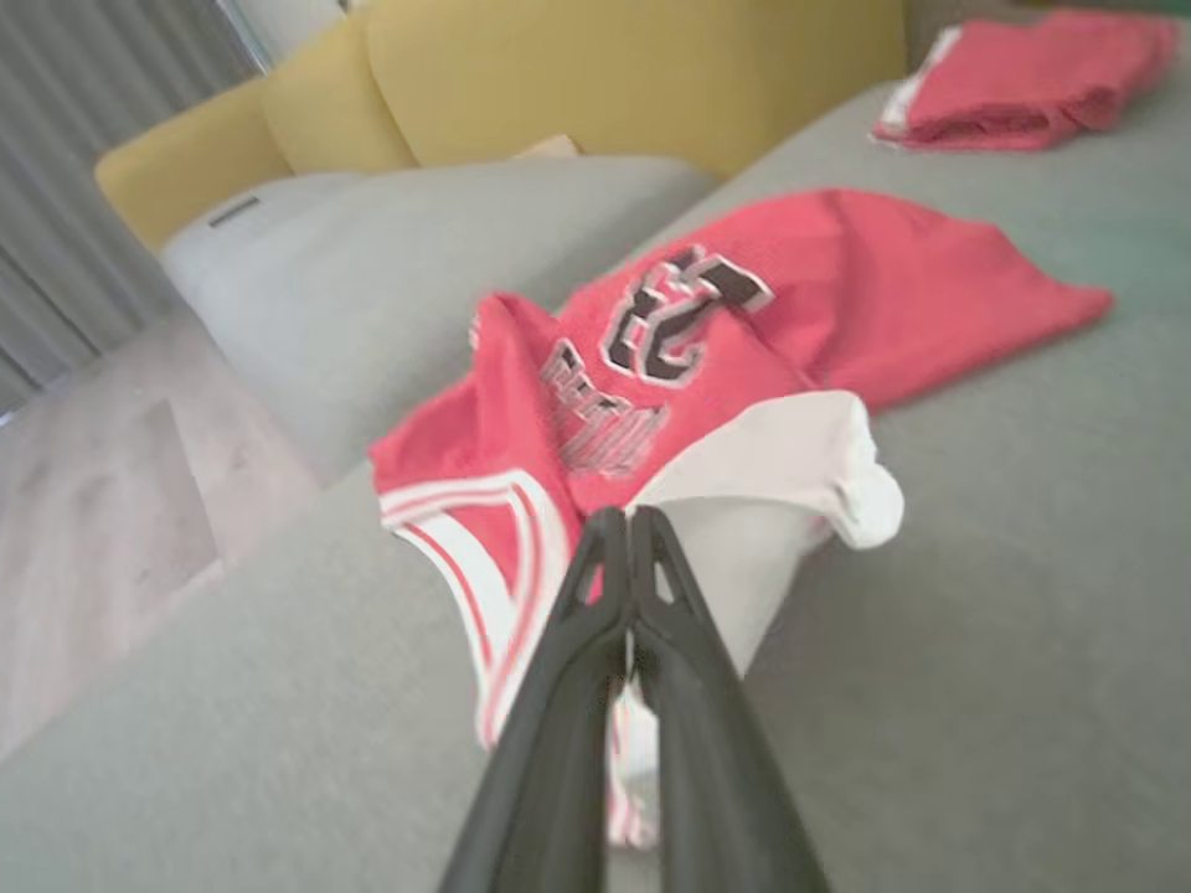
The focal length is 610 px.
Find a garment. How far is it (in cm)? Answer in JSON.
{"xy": [838, 289], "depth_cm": 28.6}
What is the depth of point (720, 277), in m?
0.295
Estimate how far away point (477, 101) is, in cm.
113.3
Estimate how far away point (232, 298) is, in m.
1.029
